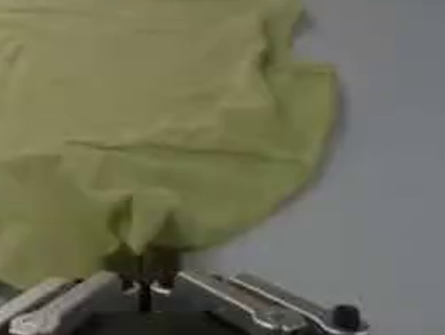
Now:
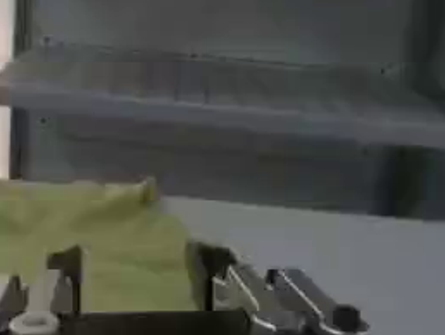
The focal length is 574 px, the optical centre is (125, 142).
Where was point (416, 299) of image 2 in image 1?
[394, 1]
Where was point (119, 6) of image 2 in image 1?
out of view
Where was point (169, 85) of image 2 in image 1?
out of view
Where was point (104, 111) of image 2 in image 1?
out of view
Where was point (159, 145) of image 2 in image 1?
out of view
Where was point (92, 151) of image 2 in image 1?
out of view
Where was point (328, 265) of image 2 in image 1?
out of view
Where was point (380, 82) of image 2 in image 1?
out of view
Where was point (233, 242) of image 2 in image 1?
out of view
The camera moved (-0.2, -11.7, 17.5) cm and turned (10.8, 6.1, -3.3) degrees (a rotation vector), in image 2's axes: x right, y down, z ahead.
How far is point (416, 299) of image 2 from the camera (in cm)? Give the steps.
Same point in image 1: (394, 1)
Lens distortion: small
Without the rotation = (394, 1) rotated by (-10.8, -6.1, 3.3) degrees = (321, 128)
Parallax in y = 128 - 299 = -171 px
Pixels from centre = 128 - 142 = -14 px
Depth = (focal length * move down - pixels from centre * move ahead) / parallax = (574 * (-11.7) - (-14) * 17.5) / (-171) = (-6715.8 - (-245)) / (-171) = -6470.8 / (-171) = 37.8 cm
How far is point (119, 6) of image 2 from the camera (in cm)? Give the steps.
Same point in image 1: out of view, so can't triangulate
Estimated depth ≈ 135.8 cm
